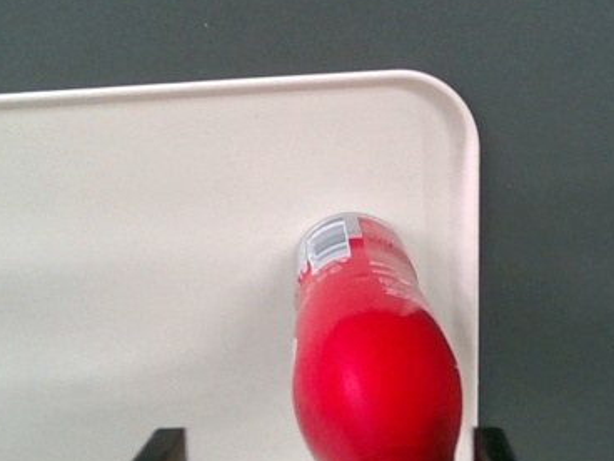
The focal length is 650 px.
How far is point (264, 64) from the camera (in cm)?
26.9
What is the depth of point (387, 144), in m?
0.28
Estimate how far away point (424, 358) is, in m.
0.17
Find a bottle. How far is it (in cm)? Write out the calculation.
Pixel: (374, 390)
Endpoints: (300, 431), (461, 415)
Size in pixels = sqrt((461 - 300)**2 + (431 - 415)**2) = 162 px
True size ~ 4.3 cm
Distance = focal length * true size / size in pixels = 650 * 4.3 / 162 = 17.3 cm
